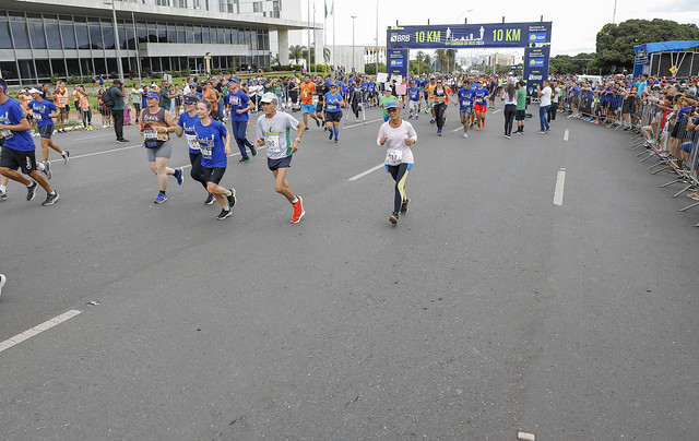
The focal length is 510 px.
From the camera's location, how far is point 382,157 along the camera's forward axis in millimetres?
12938

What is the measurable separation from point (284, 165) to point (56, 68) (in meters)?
45.6

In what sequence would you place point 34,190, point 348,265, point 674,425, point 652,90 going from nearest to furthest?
1. point 674,425
2. point 348,265
3. point 34,190
4. point 652,90

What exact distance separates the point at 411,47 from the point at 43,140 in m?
33.5

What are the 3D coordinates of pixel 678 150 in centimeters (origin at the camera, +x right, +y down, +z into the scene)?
(704, -151, 1095)

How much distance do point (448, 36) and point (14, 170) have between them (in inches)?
1402

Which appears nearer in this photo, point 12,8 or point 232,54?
point 12,8

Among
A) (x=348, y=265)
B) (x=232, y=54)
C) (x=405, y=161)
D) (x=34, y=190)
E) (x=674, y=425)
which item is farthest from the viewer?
(x=232, y=54)

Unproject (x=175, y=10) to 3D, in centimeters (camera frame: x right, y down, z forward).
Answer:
(-1743, -2103, 5119)

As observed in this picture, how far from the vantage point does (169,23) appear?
180ft

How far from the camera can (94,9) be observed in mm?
43094

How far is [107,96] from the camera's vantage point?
62.5ft

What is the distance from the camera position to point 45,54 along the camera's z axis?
139 ft

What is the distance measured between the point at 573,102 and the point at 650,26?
4841 centimetres

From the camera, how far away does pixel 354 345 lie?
4.08m

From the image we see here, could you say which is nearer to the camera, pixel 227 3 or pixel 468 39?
pixel 468 39

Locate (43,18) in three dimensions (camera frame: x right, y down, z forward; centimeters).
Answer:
(-2539, -1679, 4241)

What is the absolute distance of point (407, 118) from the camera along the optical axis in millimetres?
25531

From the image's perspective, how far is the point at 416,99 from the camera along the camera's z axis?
24484mm

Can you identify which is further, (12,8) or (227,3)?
(227,3)

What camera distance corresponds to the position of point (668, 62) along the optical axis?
4050cm

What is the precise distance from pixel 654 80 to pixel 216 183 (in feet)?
78.4

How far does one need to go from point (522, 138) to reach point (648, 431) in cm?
1536
